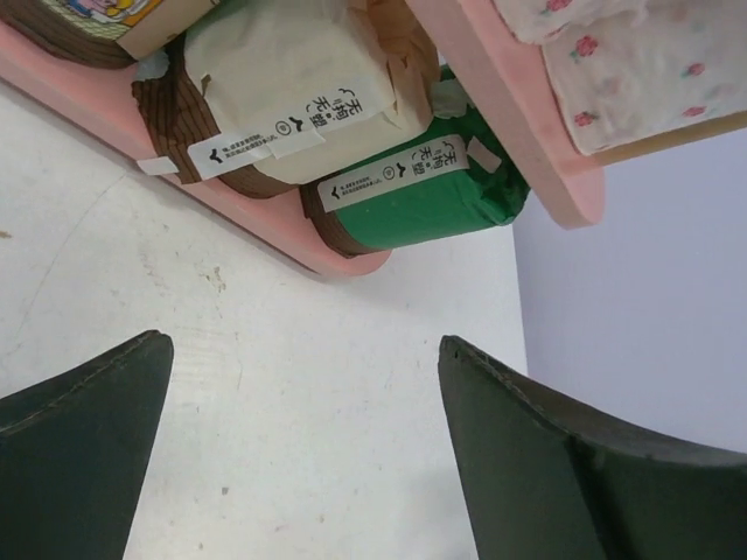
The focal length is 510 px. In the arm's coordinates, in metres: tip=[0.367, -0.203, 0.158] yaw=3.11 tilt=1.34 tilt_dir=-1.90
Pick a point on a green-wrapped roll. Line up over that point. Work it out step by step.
Green-wrapped roll: at (437, 189)
Going straight down, the gripper lands at: (65, 380)
Offset right in the image ≈ 0.131 m
Offset up in the image ≈ 0.113 m
Image right, in the arm's axes = (cos(yaw), sin(yaw)) = (cos(3.11), sin(3.11)) = (-1.000, 0.032)
Image up, in the arm's axes = (-sin(yaw), cos(yaw)) = (-0.032, -1.000)
Move = offset right * image right + offset up * image up = 0.131 * (-1.000, 0.032) + 0.113 * (-0.032, -1.000) = (-0.135, -0.109) m
New position = tip + move = (0.367, -0.203) + (-0.135, -0.109) = (0.232, -0.312) m
Distance to move = sqrt((-0.135)^2 + (-0.109)^2) = 0.174 m
Lined up before the move (within 0.02 m)? 0.174 >= 0.02, so no
